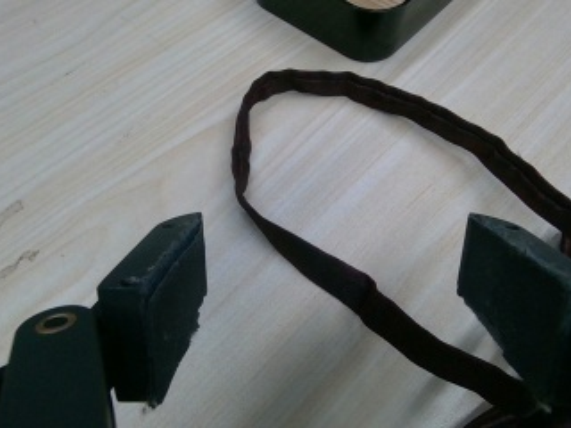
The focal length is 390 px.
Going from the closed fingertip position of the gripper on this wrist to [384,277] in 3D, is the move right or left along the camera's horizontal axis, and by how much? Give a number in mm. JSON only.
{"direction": "right", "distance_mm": 25}

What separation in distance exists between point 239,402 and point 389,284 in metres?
0.069

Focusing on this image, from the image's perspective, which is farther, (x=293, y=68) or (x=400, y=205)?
(x=293, y=68)

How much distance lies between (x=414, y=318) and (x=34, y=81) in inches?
8.70

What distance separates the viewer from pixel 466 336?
139mm

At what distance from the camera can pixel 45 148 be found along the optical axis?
187 millimetres

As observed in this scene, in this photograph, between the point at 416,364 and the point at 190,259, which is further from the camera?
the point at 416,364

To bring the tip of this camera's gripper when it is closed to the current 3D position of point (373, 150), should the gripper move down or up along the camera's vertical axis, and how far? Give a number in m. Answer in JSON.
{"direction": "up", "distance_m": 0.037}

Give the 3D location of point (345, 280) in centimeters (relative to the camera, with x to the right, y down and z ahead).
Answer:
(2.3, 2.5, 14.7)

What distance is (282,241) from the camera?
15.6 centimetres

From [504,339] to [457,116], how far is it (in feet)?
0.395

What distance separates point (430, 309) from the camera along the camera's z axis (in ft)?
0.472

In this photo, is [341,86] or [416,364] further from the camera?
[341,86]

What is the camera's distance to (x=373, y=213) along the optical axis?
0.163 metres

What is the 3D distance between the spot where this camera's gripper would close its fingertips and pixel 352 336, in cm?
4.8

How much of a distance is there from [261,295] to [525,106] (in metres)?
0.156

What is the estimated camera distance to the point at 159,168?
0.586 ft

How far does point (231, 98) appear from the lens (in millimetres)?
195

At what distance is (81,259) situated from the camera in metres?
0.161

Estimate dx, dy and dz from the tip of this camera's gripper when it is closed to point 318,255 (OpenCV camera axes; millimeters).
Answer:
(-1, 9, 39)

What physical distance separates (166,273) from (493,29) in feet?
0.731

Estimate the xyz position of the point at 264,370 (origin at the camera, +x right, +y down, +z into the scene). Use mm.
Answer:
(-7, 55, 138)

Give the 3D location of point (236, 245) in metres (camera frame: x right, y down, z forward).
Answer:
(-0.020, 0.013, 0.160)

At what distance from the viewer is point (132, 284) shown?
0.223ft

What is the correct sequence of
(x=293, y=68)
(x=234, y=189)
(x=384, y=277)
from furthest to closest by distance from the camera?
(x=293, y=68), (x=234, y=189), (x=384, y=277)

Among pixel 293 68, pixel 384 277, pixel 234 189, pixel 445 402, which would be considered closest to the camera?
pixel 445 402

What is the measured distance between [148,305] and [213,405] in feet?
0.271
